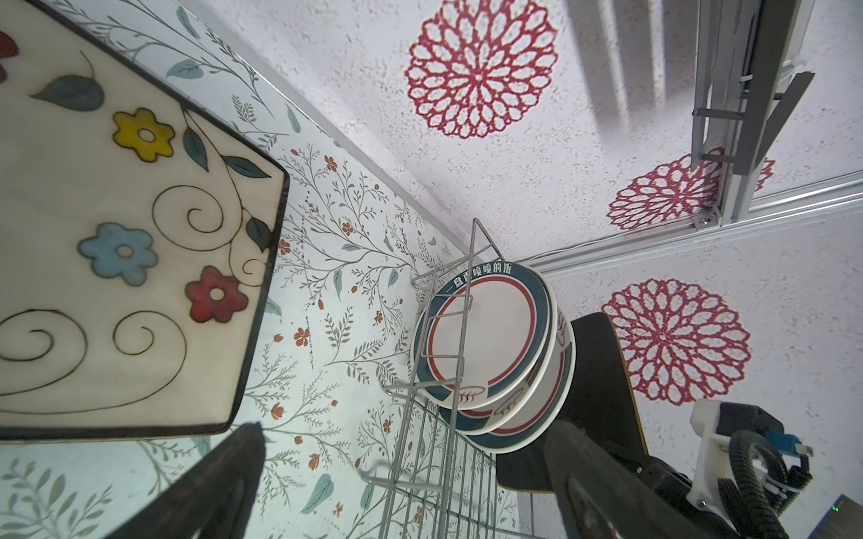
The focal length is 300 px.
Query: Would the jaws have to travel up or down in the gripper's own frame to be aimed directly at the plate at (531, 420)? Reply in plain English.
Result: For pointing at the plate at (531, 420), the required vertical shift in the gripper's own frame is down.
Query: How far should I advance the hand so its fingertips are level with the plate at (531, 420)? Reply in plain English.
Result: Ignoring sideways offset, the plate at (531, 420) is ahead of the fingertips along the gripper's axis by 15.3 cm.
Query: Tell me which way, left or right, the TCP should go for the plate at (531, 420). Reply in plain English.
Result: To line up with the plate at (531, 420), the gripper must shift right.
